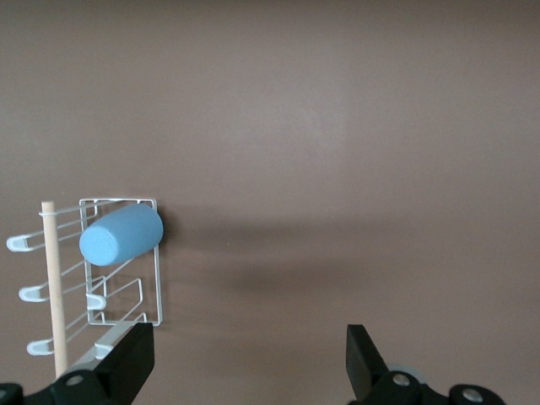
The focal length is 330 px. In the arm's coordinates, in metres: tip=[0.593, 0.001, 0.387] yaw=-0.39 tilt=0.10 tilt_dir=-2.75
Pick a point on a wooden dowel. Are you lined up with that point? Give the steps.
Wooden dowel: pixel (56, 288)
Spot straight below the gripper: (282, 207)
Gap right in the image ≈ -0.280 m
Gap up in the image ≈ -0.075 m
Image right, in the arm's axes = (cos(yaw), sin(yaw)) = (cos(-0.39), sin(-0.39)) = (0.925, -0.380)
Image up, in the arm's axes = (-sin(yaw), cos(yaw)) = (0.380, 0.925)
Move = gap right × image right + gap up × image up = -0.280 × (0.925, -0.380) + (-0.075) × (0.380, 0.925) = (-0.288, 0.037) m
New position = tip + move = (0.593, 0.001) + (-0.288, 0.037) = (0.305, 0.038) m
Length of the move = √((-0.288)² + 0.037²) = 0.290 m
Lined up (within 0.02 m)? 0.290 ≥ 0.02, so no
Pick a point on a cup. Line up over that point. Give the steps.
Cup: pixel (120, 236)
Spot straight below the gripper: (282, 207)
Gap right in the image ≈ -0.207 m
Gap up in the image ≈ -0.016 m
Image right, in the arm's axes = (cos(yaw), sin(yaw)) = (cos(-0.39), sin(-0.39)) = (0.925, -0.380)
Image up, in the arm's axes = (-sin(yaw), cos(yaw)) = (0.380, 0.925)
Move = gap right × image right + gap up × image up = -0.207 × (0.925, -0.380) + (-0.016) × (0.380, 0.925) = (-0.198, 0.064) m
New position = tip + move = (0.593, 0.001) + (-0.198, 0.064) = (0.395, 0.065) m
Length of the move = √((-0.198)² + 0.064²) = 0.208 m
Lined up already (within 0.02 m)? 0.208 ≥ 0.02, so no
